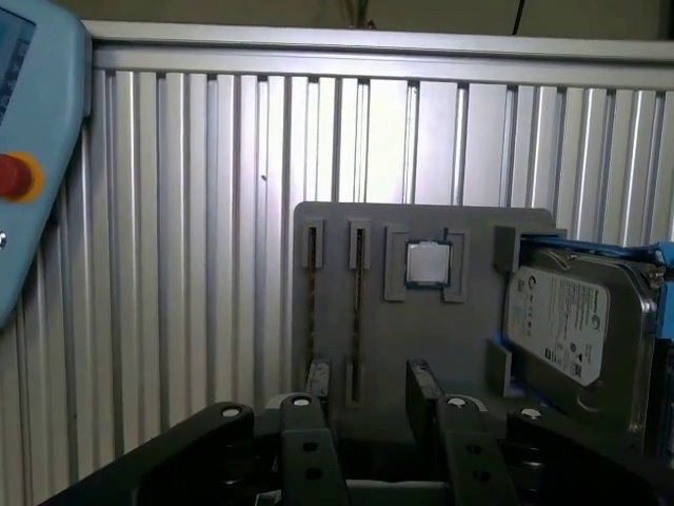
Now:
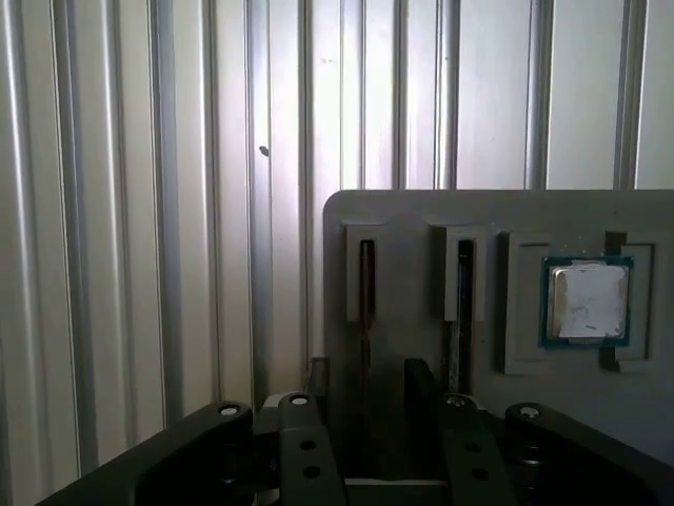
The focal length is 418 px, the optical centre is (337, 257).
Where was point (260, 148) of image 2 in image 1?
[261, 176]
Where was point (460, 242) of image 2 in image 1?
[358, 230]
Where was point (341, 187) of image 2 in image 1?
[304, 199]
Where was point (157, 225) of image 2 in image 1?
[205, 216]
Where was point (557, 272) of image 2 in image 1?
[412, 247]
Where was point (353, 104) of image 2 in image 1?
[311, 156]
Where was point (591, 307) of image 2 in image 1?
[429, 266]
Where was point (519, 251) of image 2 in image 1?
[392, 236]
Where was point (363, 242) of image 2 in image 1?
[310, 228]
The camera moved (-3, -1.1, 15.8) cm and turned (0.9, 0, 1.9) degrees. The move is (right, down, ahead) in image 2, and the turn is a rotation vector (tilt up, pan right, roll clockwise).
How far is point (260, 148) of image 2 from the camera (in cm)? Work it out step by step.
In image 1: (261, 176)
Lens distortion: small
Without the rotation = (261, 176) rotated by (-0.9, 0, -1.9) degrees = (259, 185)
Disparity in y = 185 - 148 = 37 px
Pixels from centre = 185 - 257 = -72 px
Depth = (focal length · move down - pixels from centre · move ahead) / disparity = (418 · (-1.1) - (-72) · 15.8) / 37 = (-459.8 - (-1137.6)) / 37 = 677.8 / 37 = 18.3 cm
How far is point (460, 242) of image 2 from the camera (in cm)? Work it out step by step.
In image 1: (358, 230)
Lens distortion: small
Without the rotation = (358, 230) rotated by (-0.9, 0, -1.9) degrees = (357, 236)
Disparity in x = 357 - 460 = -103 px
Pixels from centre = 357 - 337 = 20 px
Depth = (focal length · move right - pixels from centre · move ahead) / disparity = (418 · (-3) - 20 · 15.8) / (-103) = (-1254 - 316) / (-103) = -1570 / (-103) = 15.2 cm
